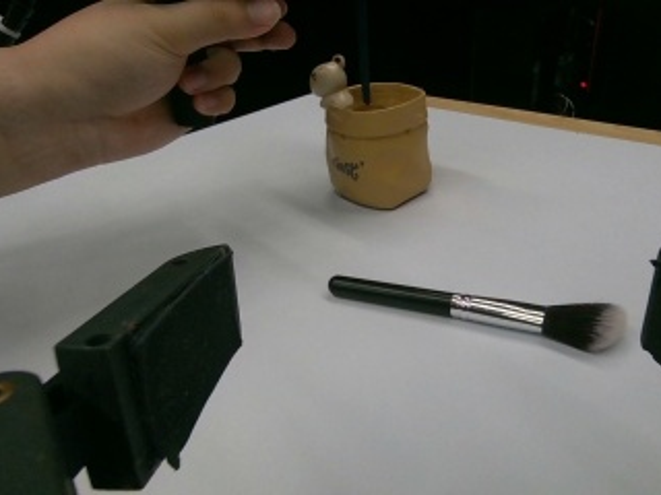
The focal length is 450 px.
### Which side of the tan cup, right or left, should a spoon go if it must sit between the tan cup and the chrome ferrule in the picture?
right

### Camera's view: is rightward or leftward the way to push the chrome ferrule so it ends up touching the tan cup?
leftward

